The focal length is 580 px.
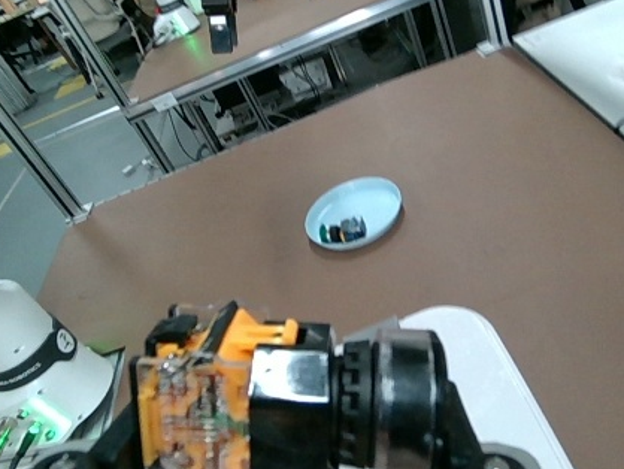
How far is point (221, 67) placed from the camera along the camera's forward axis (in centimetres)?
207.1

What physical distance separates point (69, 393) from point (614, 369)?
0.77 m

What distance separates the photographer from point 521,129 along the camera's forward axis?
3.575 ft

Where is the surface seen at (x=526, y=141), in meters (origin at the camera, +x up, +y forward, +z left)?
(0.176, 1.057, -0.403)

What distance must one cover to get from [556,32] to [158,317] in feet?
3.63

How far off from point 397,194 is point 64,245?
0.85 metres

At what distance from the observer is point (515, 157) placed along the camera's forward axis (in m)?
1.03

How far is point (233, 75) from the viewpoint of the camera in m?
2.07

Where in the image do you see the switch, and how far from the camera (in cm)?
[263, 410], 12.3 cm

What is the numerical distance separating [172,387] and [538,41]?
142.5cm

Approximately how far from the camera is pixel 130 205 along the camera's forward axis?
1.47 metres

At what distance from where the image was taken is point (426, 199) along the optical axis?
1037 millimetres

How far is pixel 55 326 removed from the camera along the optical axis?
91.4 centimetres

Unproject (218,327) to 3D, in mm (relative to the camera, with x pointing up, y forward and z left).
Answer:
(-21, 137, 21)

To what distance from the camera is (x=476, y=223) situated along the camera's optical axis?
938mm

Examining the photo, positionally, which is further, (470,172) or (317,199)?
(317,199)

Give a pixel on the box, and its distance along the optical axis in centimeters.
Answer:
(496, 383), 54.0 centimeters

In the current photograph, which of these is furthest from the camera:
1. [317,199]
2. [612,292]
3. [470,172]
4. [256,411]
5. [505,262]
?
[317,199]
